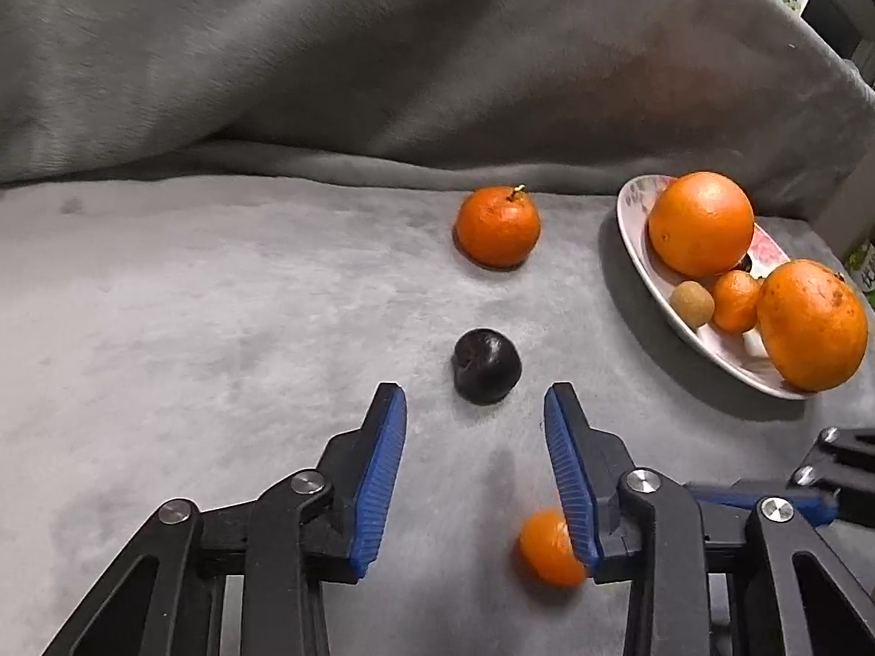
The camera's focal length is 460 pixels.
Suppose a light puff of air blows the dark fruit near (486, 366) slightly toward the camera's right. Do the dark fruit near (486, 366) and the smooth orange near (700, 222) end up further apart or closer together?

closer together

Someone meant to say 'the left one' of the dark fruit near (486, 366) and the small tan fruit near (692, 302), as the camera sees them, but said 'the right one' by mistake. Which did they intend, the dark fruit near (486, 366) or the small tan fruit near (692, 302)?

the dark fruit

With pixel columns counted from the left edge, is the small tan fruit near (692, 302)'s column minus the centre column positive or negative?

positive

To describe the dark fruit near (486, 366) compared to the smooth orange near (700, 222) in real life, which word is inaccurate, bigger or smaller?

bigger

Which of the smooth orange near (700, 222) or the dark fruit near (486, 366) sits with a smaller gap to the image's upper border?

the smooth orange

